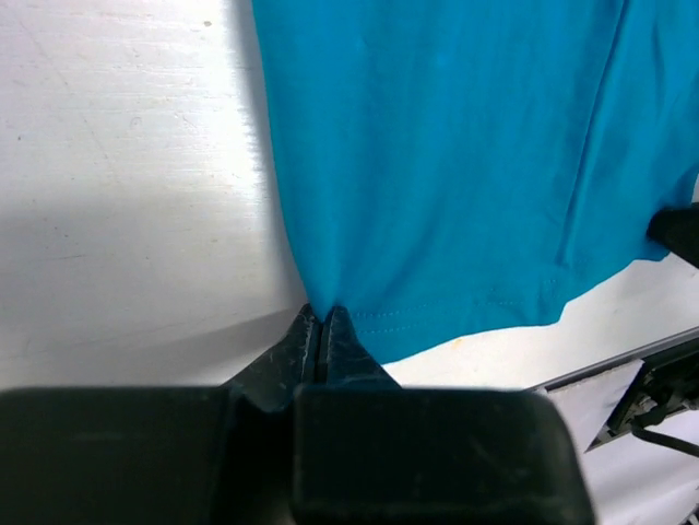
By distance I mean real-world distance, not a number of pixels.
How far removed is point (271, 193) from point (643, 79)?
0.146m

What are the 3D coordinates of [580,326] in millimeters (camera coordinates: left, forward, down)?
(-134, 239, 34)

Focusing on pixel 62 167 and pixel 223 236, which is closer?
pixel 62 167

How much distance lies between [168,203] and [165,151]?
0.046 feet

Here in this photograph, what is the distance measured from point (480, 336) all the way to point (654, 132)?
11.1 centimetres

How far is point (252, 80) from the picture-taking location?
109 millimetres

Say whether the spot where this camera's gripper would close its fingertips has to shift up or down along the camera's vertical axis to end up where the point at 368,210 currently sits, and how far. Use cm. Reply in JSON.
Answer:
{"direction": "up", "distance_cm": 3.4}

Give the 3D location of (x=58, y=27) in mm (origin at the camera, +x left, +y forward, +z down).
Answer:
(59, 88, -50)

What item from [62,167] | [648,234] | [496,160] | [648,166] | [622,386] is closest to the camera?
[62,167]

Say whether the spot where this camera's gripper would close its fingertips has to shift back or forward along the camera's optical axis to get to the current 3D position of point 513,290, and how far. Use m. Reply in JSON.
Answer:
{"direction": "forward", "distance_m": 0.038}

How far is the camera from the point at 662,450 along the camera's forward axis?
440mm

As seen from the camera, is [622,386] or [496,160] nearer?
[496,160]

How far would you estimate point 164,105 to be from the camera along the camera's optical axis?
103mm

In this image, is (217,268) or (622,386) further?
(622,386)

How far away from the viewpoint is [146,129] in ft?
0.342

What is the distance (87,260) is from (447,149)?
110 millimetres

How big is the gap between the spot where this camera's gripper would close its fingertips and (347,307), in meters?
0.008

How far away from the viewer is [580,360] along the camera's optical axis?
0.259 metres

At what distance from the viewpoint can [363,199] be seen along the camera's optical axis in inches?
5.26

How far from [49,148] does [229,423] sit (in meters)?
0.091

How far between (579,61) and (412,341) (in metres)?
0.116

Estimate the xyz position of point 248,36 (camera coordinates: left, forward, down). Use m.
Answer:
(0.023, 0.103, -0.056)

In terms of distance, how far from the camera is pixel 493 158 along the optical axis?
148mm

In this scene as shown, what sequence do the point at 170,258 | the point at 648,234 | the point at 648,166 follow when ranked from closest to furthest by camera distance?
the point at 170,258, the point at 648,166, the point at 648,234

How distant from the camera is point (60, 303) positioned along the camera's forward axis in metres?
0.116

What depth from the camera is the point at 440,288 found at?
0.167m

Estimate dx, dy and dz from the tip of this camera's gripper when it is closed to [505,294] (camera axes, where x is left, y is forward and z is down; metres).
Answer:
(-0.077, 0.037, -0.005)
